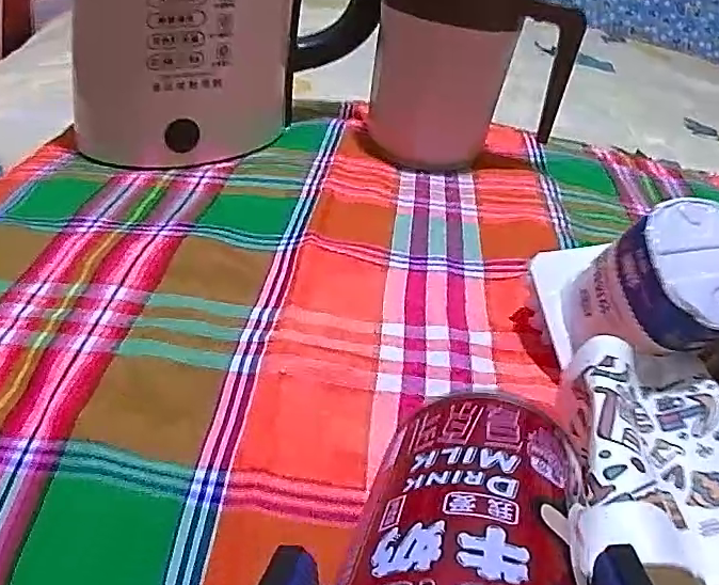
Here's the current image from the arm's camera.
- distance camera to the surface at (99,496) (cm): 16.5
- the kettle at (179,47) camera range (cm): 31.9
- the surface at (9,237) or the plaid tablecloth at (41,389) farther away: surface at (9,237)
- 3D dist the surface at (190,375) to the red milk-drink can at (467,495) (cm): 12.4
